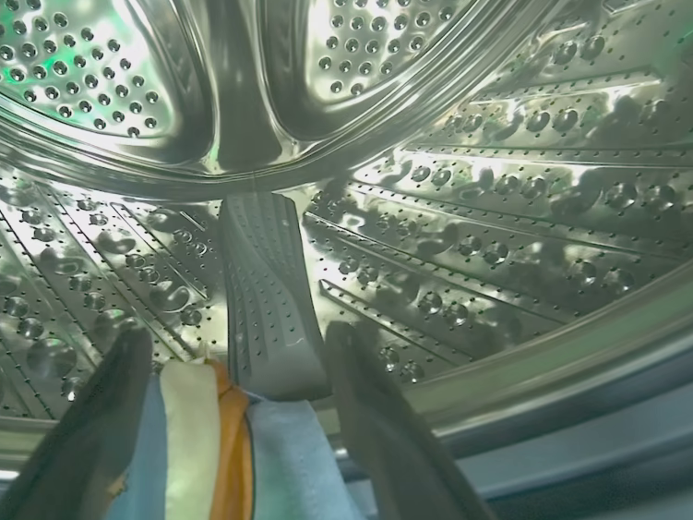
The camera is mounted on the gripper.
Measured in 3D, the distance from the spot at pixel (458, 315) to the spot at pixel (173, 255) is 21cm.
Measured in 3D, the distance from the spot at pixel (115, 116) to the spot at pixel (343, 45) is 19cm.
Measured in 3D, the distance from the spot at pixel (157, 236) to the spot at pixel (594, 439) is 31cm.
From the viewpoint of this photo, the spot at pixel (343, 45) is 35cm away.
